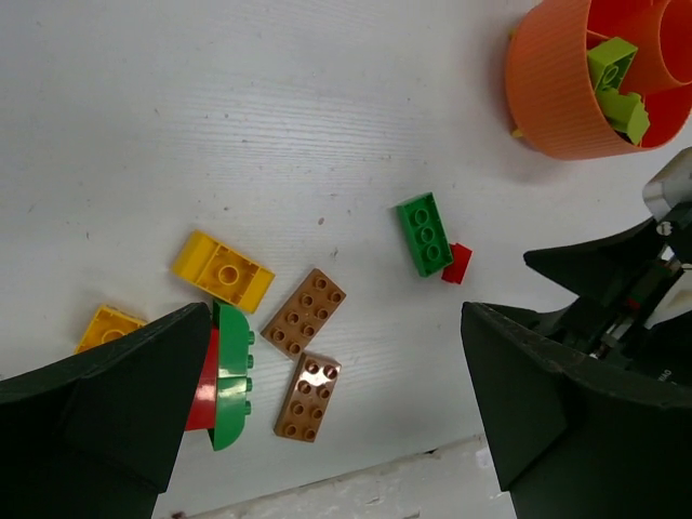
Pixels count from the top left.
width across the yellow brick at (208, 264) (cm): 3.1
farther from camera (the green brick at (418, 215) vs the yellow brick at (208, 264)): green brick
the green brick at (418, 215) major axis length (cm): 6.4
